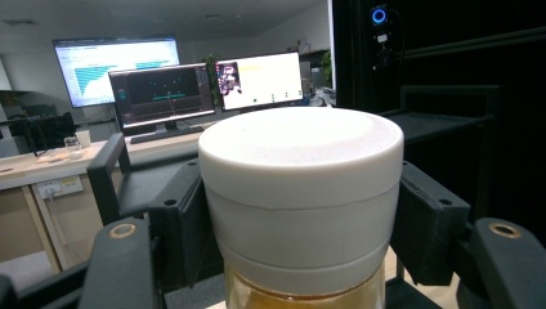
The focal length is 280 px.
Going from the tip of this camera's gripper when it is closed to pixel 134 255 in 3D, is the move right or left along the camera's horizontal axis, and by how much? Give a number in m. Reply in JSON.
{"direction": "left", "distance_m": 0.039}

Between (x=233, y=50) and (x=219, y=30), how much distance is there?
1.884 ft

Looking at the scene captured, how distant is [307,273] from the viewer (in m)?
0.06

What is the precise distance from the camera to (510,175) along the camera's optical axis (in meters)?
0.99

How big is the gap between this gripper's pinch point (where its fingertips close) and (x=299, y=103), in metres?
2.01

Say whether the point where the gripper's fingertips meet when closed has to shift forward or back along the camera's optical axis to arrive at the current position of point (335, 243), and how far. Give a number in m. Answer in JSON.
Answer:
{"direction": "back", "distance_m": 0.053}

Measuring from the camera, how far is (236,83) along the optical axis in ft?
6.44

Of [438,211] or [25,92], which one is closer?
[438,211]

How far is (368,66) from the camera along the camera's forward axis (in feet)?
4.37

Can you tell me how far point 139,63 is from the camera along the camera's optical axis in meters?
3.43

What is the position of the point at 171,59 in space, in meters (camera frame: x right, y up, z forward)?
(-1.289, 1.223, 3.605)

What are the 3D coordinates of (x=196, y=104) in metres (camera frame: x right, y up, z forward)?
(-0.509, 0.335, 1.895)

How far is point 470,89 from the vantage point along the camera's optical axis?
1.066 feet

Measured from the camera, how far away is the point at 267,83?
200.6 cm

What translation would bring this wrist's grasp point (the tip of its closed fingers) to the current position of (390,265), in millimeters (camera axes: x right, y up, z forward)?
(215, -204, 413)

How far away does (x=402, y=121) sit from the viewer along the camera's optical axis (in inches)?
13.80

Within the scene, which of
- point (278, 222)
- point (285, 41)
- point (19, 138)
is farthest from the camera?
point (285, 41)

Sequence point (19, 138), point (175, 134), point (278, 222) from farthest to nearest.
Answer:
1. point (19, 138)
2. point (175, 134)
3. point (278, 222)

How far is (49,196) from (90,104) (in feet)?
7.92

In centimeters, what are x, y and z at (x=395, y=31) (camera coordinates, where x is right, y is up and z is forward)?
(55.3, 54.6, 123.4)

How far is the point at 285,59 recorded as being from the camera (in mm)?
2003

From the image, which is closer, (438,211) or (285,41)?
(438,211)

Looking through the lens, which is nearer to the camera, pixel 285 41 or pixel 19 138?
pixel 19 138

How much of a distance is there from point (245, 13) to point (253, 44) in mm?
1146

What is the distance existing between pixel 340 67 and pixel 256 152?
143.4cm

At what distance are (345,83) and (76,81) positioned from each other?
3159 millimetres

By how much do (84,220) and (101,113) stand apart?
2714 mm
